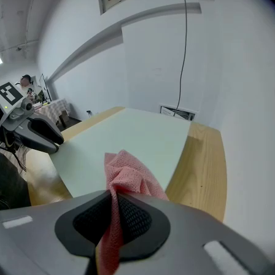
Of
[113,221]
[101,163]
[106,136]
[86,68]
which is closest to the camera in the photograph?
[113,221]

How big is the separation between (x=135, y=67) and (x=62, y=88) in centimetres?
239.2

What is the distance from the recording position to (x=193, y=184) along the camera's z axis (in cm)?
17.6

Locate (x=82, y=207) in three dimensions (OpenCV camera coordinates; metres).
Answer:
(-0.039, 0.054, 0.051)

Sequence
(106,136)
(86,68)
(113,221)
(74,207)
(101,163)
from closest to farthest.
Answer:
(74,207), (113,221), (101,163), (106,136), (86,68)

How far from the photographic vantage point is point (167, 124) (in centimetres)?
26.0

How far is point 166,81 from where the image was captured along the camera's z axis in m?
0.695

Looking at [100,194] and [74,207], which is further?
[100,194]

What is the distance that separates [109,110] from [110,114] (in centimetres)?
8.3

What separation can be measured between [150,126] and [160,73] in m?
0.663

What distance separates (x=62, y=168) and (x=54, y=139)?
10.6 cm

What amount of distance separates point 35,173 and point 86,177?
226 mm

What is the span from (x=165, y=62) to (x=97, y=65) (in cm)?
96.4

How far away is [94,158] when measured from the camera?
150 millimetres

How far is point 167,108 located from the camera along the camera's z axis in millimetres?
793

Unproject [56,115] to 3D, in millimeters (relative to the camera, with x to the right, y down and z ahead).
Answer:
(-1716, -517, 1512)

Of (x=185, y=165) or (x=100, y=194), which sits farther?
(x=185, y=165)

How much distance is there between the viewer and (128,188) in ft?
0.333

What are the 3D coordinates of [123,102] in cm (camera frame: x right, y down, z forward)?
(-16.5, -45.5, 115.0)

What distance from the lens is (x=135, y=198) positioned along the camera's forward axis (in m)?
0.083

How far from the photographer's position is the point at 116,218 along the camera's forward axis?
0.268 feet

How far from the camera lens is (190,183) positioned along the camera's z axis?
17.8 cm

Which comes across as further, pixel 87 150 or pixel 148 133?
pixel 148 133
